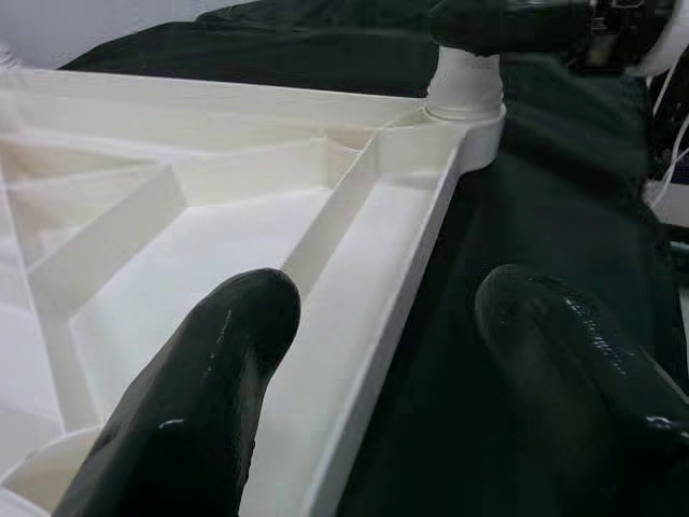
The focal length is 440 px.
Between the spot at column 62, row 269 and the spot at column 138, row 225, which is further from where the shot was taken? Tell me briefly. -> The spot at column 138, row 225 is deeper.
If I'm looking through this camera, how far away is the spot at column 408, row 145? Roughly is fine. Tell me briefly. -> Somewhere near 29 centimeters.
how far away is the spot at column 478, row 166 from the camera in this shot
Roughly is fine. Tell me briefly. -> 31 centimeters from the camera.
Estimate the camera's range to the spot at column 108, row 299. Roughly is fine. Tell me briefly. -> The depth is 23 centimeters.
